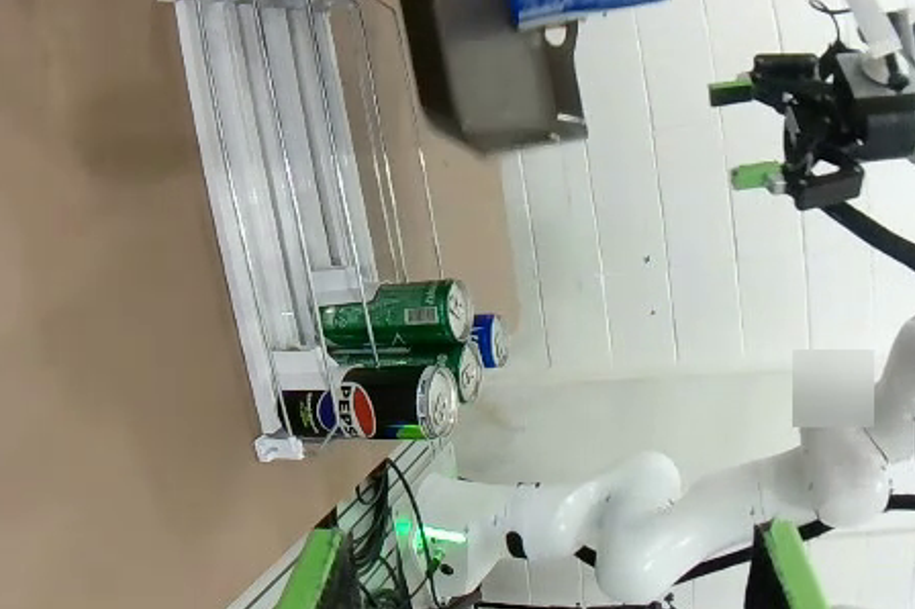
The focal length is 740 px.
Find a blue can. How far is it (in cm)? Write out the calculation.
Location: (489, 328)
Edges: (490, 313), (490, 366)
Size in pixels = 366 − 313 = 53 px
Actual size ≈ 4.8 cm
Distance = focal length × actual size ÷ size in pixels = 740 × 4.8 ÷ 53 = 67.0 cm
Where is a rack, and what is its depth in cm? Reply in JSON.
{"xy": [289, 160], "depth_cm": 61.6}
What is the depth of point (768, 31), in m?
1.685
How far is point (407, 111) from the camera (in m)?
0.846
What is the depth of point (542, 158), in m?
2.017
